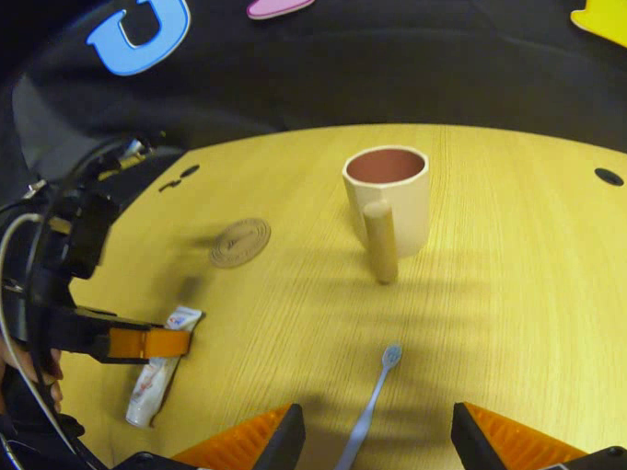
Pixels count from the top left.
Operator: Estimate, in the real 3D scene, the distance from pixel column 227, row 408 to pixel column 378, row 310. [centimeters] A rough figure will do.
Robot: 19
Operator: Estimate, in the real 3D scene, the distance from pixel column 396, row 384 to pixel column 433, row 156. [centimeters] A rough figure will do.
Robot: 41
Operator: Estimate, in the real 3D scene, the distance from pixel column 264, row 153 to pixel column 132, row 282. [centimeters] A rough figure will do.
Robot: 40
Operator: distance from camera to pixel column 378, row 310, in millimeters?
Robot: 273
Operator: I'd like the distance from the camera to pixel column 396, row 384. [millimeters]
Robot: 210
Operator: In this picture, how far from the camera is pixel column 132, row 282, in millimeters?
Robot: 430
